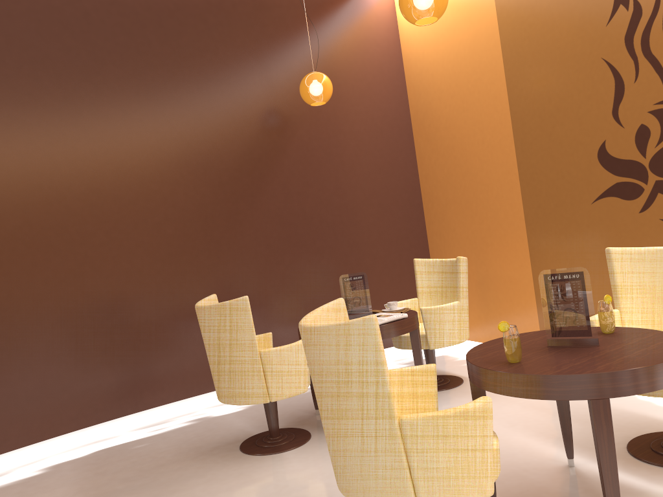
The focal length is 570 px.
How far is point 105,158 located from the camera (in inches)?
185

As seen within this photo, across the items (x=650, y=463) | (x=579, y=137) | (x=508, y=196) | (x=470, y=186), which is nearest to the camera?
(x=650, y=463)

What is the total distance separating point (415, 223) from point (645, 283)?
311 centimetres

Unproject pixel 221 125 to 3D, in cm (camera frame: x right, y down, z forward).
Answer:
(-101, -113, 527)

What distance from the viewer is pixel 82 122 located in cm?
462

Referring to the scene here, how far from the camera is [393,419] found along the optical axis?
1.83 meters

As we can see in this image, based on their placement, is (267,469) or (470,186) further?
(470,186)

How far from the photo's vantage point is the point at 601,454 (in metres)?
2.02

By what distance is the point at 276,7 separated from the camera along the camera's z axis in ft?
18.3

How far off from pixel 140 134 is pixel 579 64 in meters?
3.49

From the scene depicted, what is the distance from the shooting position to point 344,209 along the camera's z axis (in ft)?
19.0

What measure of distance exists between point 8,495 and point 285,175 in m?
3.37

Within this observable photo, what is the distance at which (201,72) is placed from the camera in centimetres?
521

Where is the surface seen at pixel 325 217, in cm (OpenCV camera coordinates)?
(-5, -31, 571)

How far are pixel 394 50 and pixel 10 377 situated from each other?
4.70 metres

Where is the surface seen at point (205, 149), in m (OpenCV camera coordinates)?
(-1.14, -0.90, 5.18)

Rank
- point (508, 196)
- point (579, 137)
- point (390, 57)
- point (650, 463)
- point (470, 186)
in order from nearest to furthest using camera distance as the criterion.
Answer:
1. point (650, 463)
2. point (579, 137)
3. point (508, 196)
4. point (470, 186)
5. point (390, 57)

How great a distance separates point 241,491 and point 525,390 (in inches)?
68.0

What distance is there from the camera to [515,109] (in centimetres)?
470

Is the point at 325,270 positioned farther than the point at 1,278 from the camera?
Yes

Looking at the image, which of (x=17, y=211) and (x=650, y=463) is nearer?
(x=650, y=463)

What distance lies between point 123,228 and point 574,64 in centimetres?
370

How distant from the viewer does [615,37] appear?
3769 mm
